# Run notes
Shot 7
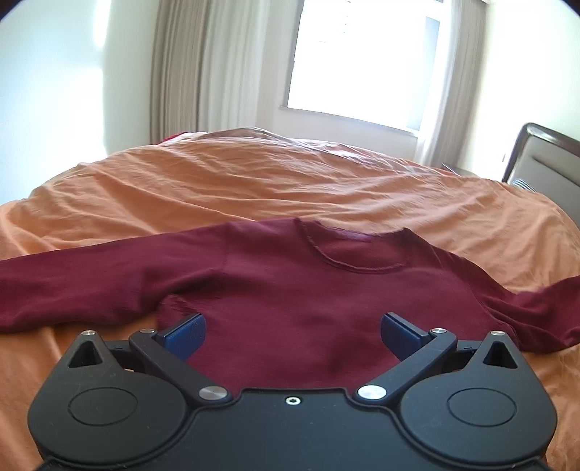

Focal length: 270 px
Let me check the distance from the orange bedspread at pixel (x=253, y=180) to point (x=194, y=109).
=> 2332 mm
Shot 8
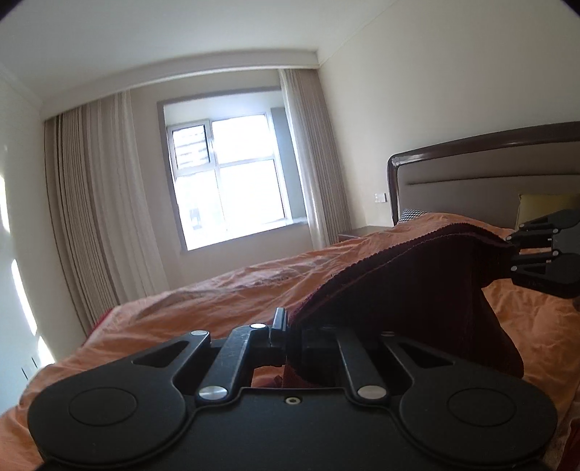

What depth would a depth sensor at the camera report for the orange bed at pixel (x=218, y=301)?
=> 761 mm
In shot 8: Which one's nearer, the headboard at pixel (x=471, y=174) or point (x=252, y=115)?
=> the headboard at pixel (x=471, y=174)
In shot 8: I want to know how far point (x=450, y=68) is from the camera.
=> 1259 mm
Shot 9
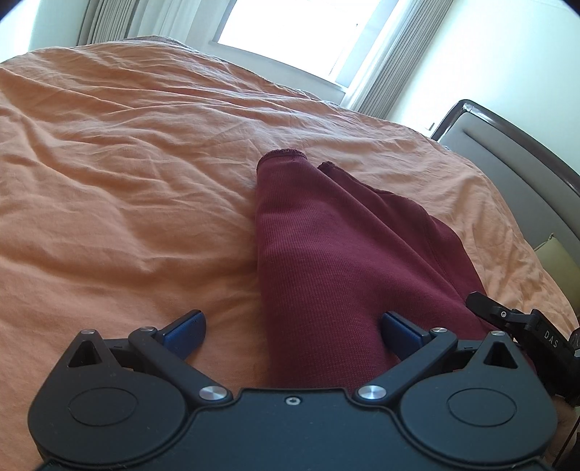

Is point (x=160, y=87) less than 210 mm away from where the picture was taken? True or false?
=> false
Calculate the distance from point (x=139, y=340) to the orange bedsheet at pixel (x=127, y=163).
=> 180 mm
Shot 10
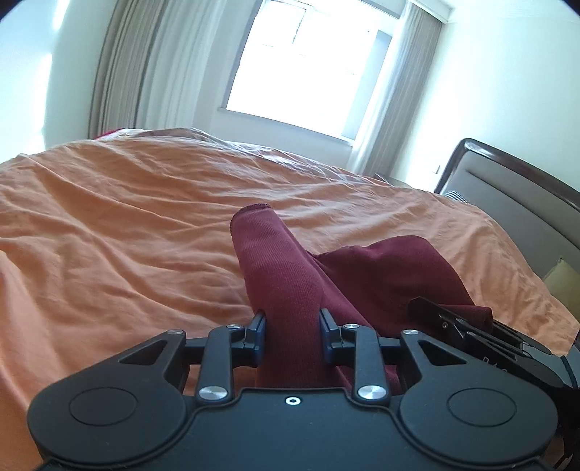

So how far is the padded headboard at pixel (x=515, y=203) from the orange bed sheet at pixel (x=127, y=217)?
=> 1718 mm
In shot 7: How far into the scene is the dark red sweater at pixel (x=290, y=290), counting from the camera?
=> 298 mm
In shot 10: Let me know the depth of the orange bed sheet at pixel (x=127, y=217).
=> 355 mm
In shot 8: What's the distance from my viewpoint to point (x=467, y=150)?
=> 1321 mm
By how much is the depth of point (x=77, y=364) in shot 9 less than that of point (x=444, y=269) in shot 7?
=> 310 mm
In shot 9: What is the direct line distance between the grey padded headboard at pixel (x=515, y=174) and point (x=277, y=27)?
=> 2725 mm
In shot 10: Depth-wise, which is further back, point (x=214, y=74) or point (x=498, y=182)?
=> point (x=214, y=74)
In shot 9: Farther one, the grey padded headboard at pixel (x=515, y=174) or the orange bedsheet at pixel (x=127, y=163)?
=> the grey padded headboard
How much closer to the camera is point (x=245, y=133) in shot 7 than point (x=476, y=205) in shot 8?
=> 602 mm
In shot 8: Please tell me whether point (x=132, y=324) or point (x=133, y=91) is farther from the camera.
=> point (x=133, y=91)
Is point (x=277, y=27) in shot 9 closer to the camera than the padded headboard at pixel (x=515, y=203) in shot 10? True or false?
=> false
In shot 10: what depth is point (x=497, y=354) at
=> 127 mm
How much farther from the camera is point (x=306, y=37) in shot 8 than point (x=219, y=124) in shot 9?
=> 1941 mm
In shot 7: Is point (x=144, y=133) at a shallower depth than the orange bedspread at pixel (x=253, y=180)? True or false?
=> false
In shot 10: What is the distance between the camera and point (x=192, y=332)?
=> 242 mm
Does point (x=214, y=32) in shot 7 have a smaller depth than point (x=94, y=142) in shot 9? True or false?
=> false
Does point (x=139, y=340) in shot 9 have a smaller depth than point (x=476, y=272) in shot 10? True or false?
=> true
